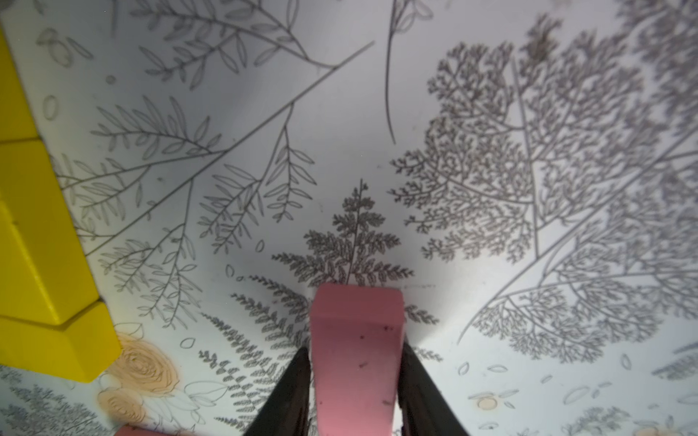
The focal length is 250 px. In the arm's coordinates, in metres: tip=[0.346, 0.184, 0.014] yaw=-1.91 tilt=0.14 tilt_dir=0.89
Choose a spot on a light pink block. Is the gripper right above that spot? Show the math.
Light pink block: at (357, 317)
Where the gripper would land: (354, 359)
Offset right in the image: about 0.002 m
Offset up in the image: about 0.028 m
Image right, in the arm's axes = (cos(yaw), sin(yaw)) = (cos(-1.91), sin(-1.91)) = (-0.333, -0.943)
Image up, in the arm's axes = (-sin(yaw), cos(yaw)) = (0.943, -0.333)
Move = offset right * image right + offset up * image up = 0.002 * (-0.333, -0.943) + 0.028 * (0.943, -0.333) = (0.026, -0.011) m
Goal = tip + move = (0.346, 0.184) + (0.026, -0.011) = (0.372, 0.173) m
Length of the move = sqrt(0.026^2 + (-0.011)^2) = 0.028 m
Lined up (within 0.02 m)? 0.028 >= 0.02, so no
